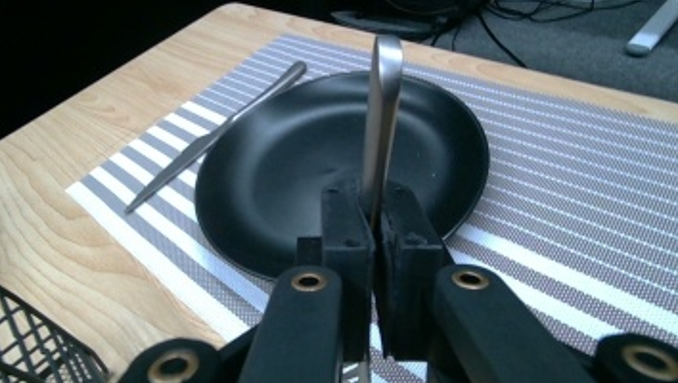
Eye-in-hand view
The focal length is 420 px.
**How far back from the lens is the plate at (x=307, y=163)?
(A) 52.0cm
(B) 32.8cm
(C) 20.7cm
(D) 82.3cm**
(B) 32.8cm

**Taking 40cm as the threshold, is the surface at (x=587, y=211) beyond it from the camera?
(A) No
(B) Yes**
(A) No

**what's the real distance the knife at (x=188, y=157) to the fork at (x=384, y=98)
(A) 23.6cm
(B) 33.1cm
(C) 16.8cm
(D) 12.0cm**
(B) 33.1cm

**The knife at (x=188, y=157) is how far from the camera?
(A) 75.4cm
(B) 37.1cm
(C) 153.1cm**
(B) 37.1cm

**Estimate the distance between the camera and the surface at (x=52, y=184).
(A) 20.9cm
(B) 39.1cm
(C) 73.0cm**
(B) 39.1cm

